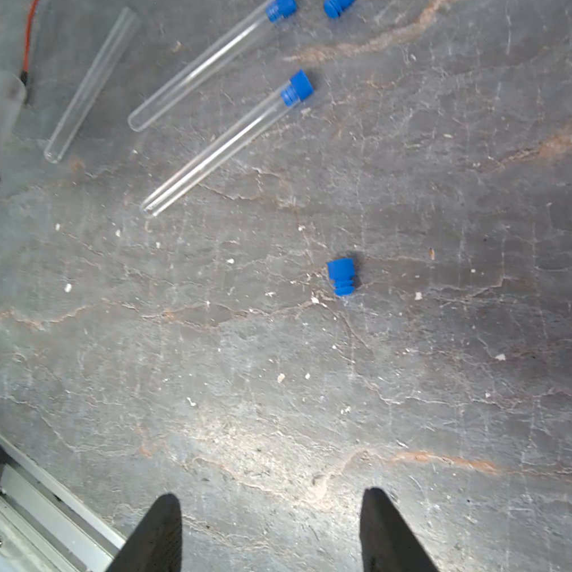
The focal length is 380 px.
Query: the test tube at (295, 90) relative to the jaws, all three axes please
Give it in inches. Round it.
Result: Right by 1 inch / up by 4 inches / forward by 9 inches.
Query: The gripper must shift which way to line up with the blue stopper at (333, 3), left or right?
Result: Right.
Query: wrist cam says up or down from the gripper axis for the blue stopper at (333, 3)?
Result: Up.
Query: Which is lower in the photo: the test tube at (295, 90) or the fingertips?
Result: The fingertips are lower in the photo.
